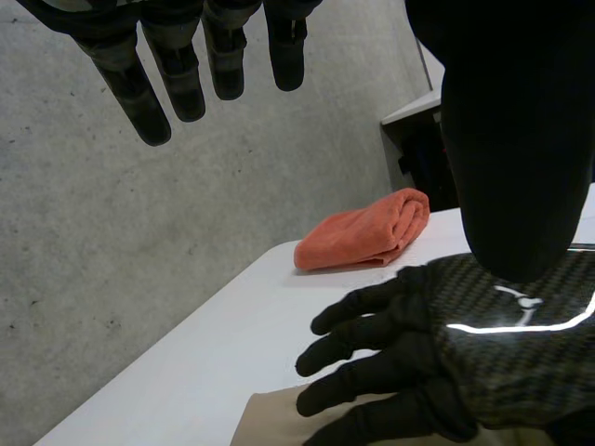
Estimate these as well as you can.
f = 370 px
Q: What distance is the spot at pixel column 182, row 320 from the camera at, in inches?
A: 27.8 in
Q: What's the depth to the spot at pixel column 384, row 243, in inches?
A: 21.4 in
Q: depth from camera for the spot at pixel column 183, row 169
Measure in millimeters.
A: 768 mm
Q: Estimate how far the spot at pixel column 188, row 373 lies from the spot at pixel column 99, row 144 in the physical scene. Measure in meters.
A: 0.420 m
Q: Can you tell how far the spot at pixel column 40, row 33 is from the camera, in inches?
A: 23.1 in
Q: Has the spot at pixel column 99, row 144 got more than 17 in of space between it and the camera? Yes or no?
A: yes
